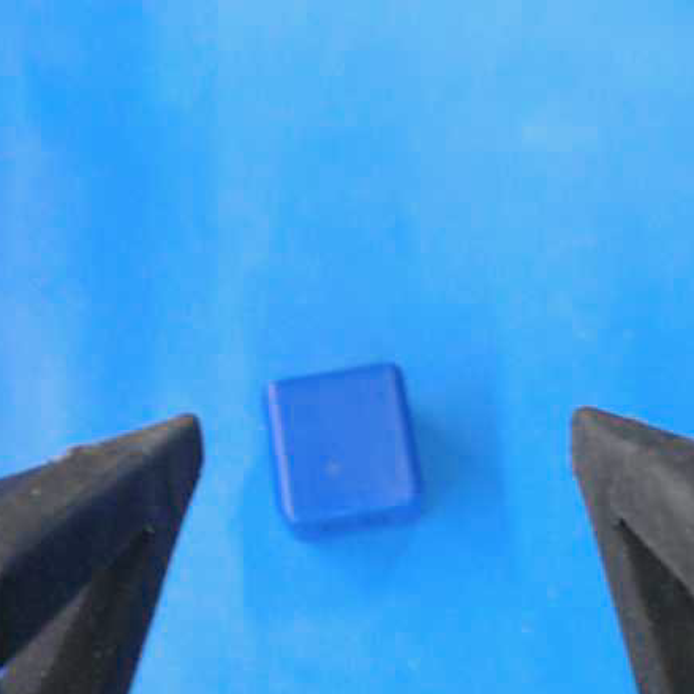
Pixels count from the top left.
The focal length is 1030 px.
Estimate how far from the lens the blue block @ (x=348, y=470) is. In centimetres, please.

From the lens, the blue block @ (x=348, y=470) is about 27.9 centimetres away.

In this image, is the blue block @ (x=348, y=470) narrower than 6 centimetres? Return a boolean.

True

